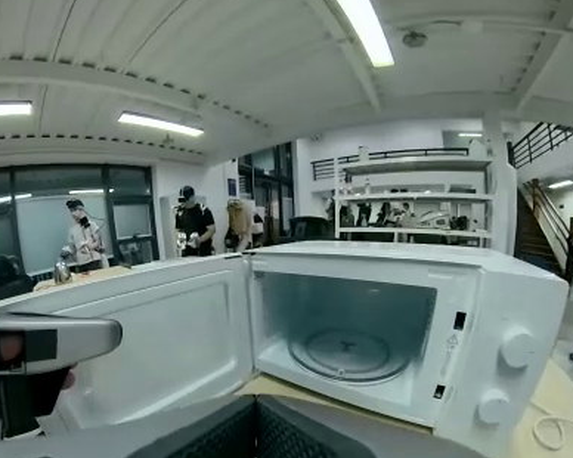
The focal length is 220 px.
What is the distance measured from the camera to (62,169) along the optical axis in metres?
2.818

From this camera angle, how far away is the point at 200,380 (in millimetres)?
294

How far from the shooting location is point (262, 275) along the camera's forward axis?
0.406m

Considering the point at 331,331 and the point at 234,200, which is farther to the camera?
the point at 234,200

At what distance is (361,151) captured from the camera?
117.16 inches

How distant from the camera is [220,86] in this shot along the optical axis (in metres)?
2.628

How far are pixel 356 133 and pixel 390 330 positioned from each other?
212.89 inches

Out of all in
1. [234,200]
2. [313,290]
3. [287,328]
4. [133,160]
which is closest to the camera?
[287,328]

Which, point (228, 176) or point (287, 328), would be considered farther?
point (228, 176)

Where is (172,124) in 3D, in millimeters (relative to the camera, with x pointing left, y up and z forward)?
(1405, 1401, 2653)

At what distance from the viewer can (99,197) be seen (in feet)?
10.857

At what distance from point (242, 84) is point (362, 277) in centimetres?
310.0

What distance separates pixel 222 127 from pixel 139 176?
1.896 meters

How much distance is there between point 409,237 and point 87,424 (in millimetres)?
3297

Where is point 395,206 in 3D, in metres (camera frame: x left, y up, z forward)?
(-1.534, 0.367, 3.141)

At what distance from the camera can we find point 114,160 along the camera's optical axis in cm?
338.4

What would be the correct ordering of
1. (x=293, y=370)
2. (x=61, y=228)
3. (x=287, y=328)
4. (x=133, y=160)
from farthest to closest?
1. (x=133, y=160)
2. (x=61, y=228)
3. (x=287, y=328)
4. (x=293, y=370)

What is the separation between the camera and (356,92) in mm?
2973

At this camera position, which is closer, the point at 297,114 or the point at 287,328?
the point at 287,328

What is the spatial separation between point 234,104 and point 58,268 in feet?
9.688

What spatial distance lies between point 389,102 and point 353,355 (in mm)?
3701

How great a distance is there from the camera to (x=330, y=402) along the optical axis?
12.21 inches

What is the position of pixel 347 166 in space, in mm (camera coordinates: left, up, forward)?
(-802, 837, 2996)
